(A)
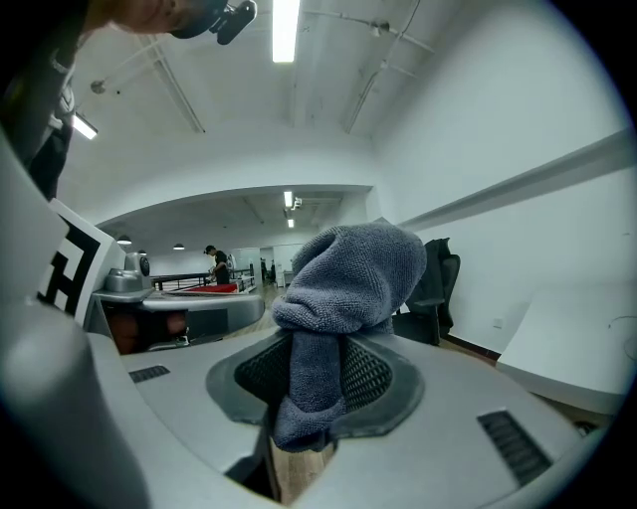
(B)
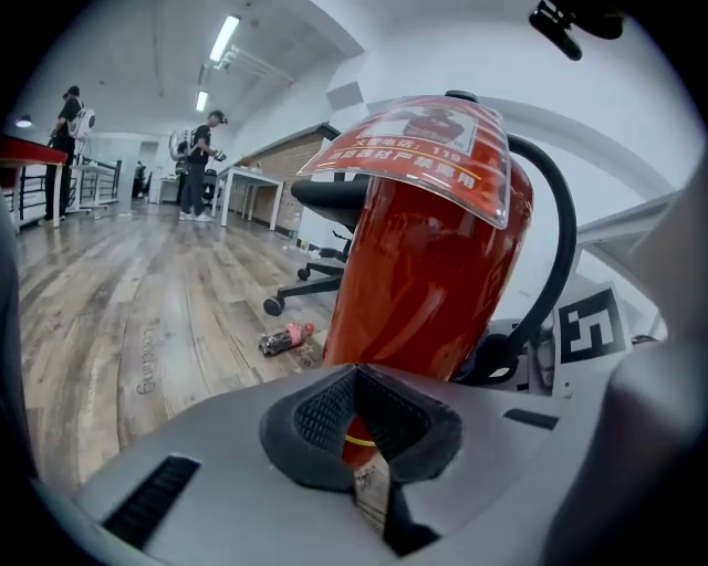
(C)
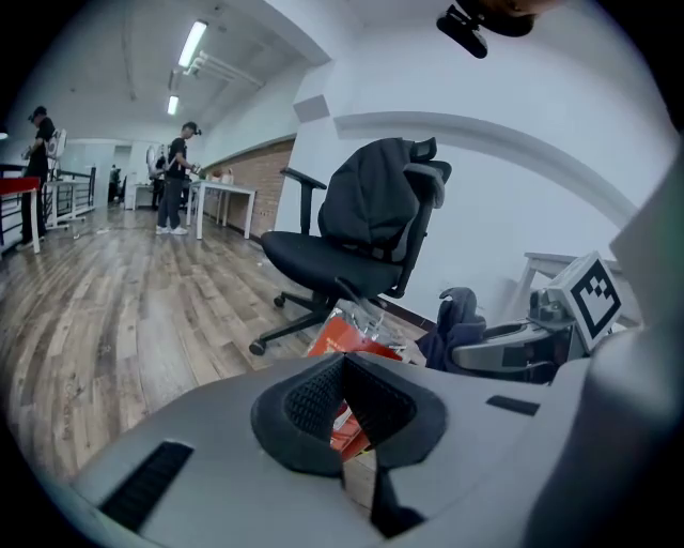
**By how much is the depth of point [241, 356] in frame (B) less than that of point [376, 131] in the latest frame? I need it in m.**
0.75

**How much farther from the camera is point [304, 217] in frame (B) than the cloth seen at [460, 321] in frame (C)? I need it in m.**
1.41

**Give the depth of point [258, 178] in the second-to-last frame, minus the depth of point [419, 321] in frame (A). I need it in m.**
0.71

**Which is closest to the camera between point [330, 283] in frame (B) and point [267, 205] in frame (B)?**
point [330, 283] in frame (B)

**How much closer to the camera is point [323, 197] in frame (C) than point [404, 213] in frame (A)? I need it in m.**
0.44

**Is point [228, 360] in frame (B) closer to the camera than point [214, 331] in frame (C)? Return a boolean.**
true

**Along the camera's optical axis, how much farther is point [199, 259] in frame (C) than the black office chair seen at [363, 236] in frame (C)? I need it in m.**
0.43

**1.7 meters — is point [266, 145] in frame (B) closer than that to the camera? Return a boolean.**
false

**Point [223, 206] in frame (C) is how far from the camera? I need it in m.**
2.78

